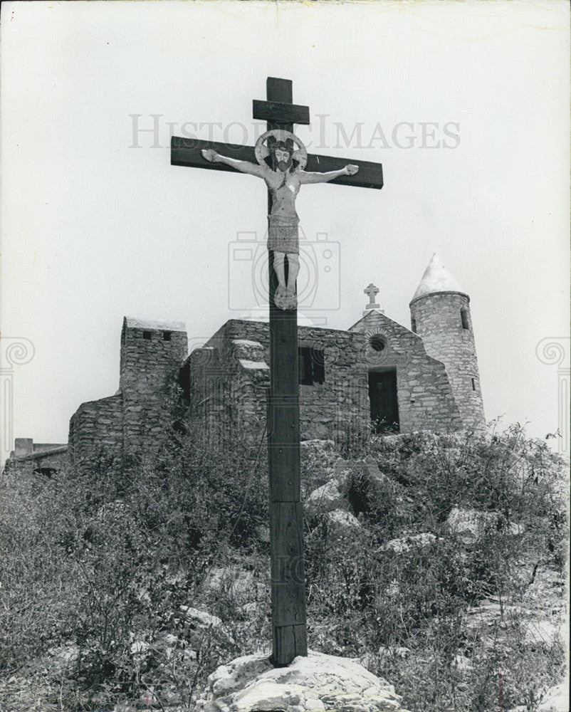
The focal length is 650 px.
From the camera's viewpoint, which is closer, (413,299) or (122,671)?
(122,671)

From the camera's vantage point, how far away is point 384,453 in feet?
37.2

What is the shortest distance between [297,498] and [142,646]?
1759 mm

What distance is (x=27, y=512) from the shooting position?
7613mm

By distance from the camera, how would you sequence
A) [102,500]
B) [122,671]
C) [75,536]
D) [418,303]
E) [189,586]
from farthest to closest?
[418,303]
[102,500]
[75,536]
[189,586]
[122,671]

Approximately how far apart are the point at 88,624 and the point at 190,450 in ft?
16.0

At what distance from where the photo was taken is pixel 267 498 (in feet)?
26.3

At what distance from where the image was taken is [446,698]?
431 centimetres

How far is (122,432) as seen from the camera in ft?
42.7

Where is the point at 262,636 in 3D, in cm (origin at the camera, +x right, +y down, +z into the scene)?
(-18, 222, 516)

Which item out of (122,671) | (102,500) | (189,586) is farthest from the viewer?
(102,500)

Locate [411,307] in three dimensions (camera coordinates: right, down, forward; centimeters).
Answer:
(384, -148, 1980)

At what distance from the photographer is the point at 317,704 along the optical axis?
347 centimetres

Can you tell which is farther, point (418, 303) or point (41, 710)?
point (418, 303)

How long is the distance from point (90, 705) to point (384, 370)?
44.8ft

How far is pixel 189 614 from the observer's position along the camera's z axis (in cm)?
536

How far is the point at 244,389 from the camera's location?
11.0 m

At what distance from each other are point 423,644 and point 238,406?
6331 millimetres

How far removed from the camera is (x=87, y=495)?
30.4 ft

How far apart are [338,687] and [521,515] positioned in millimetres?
5122

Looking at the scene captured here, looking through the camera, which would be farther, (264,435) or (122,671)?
(264,435)

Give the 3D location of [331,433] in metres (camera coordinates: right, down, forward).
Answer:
(0.86, 1.45, 12.26)

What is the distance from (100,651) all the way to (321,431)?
25.6ft
